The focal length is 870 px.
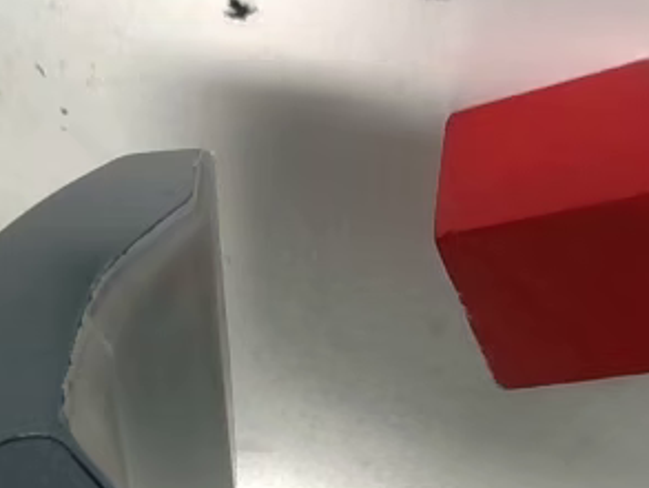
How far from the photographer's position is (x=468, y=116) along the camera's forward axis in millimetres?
175

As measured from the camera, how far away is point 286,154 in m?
0.19

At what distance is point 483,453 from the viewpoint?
248 mm

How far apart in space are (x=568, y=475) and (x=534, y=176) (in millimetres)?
129

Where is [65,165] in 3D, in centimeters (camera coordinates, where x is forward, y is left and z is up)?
(20.7, 6.4, 1.9)

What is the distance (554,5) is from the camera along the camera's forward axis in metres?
0.16

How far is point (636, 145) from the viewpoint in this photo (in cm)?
14.3

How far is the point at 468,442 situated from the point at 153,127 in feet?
0.41

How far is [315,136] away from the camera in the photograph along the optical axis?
0.622ft

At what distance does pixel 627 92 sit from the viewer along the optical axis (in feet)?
0.52

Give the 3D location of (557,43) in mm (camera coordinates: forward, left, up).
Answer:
(168, -43, 37)

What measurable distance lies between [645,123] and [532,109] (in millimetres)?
24

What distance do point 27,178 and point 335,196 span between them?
78mm

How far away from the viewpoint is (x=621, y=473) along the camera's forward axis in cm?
24.2

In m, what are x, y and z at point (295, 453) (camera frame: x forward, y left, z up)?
(0.264, 0.009, -0.063)

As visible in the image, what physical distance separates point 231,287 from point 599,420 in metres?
0.10

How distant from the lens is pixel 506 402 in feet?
0.76
